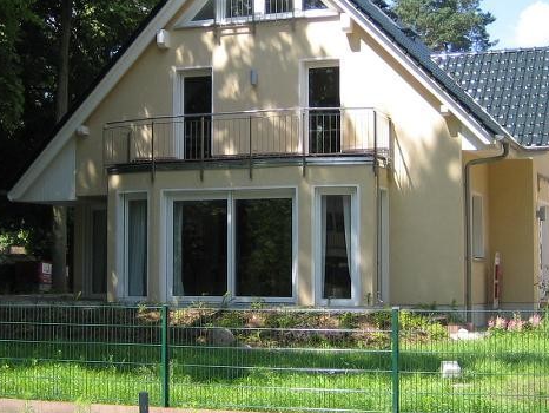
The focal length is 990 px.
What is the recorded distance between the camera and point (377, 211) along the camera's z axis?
1953 centimetres

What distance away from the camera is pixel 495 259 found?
75.7 feet

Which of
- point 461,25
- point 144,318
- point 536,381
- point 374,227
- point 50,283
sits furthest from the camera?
point 461,25

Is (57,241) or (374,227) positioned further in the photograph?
(57,241)

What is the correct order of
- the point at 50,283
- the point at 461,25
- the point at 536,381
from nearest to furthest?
the point at 536,381 → the point at 50,283 → the point at 461,25

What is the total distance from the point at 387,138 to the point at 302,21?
3.05 metres

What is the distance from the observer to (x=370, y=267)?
19.2 metres

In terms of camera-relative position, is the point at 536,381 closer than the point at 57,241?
Yes

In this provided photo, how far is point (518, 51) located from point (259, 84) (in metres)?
6.86

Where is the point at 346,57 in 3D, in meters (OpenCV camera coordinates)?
(1.48, -3.05, 20.41)

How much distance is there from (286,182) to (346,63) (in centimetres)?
286

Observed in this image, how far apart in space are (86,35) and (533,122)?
547 inches

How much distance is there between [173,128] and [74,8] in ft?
32.6

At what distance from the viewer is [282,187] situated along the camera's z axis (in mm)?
19677

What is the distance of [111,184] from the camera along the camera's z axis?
21.0 metres

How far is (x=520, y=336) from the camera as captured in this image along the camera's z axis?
10.3 m

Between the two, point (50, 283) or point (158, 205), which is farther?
point (50, 283)

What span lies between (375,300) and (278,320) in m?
7.03

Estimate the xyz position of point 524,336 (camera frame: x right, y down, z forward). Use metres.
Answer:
(2.57, 1.34, 10.35)

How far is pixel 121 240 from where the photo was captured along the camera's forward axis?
20952 millimetres

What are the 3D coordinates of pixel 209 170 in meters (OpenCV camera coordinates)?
(-1.33, -0.73, 20.07)

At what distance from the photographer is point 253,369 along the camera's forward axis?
10.7 metres

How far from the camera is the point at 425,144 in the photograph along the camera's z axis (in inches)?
787
